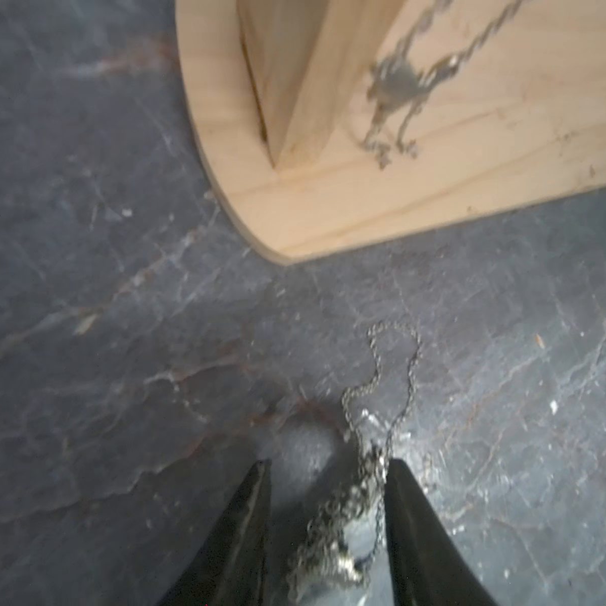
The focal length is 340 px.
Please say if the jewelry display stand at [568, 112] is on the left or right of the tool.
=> Right
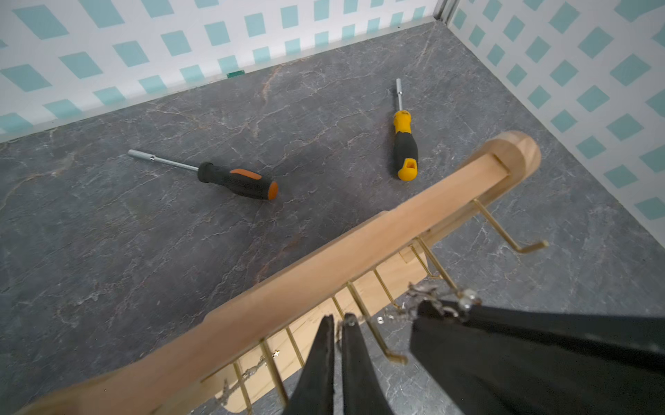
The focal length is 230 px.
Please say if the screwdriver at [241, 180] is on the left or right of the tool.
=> Left
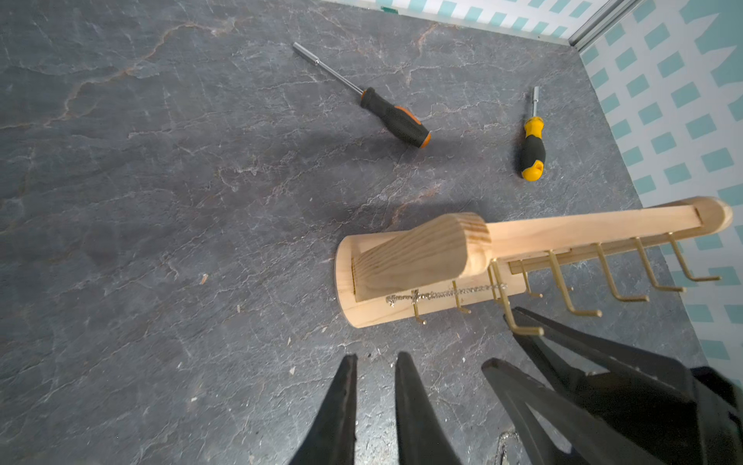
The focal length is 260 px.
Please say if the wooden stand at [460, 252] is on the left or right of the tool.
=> Right
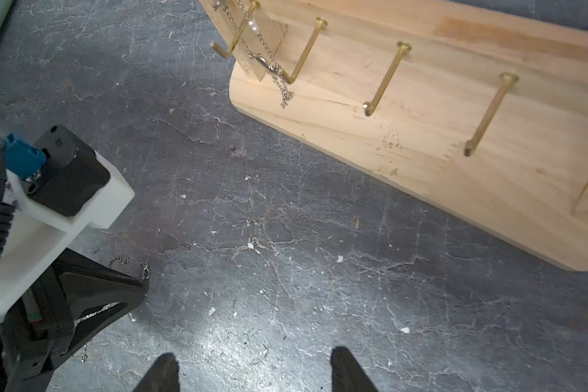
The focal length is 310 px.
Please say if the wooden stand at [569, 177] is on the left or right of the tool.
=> Right
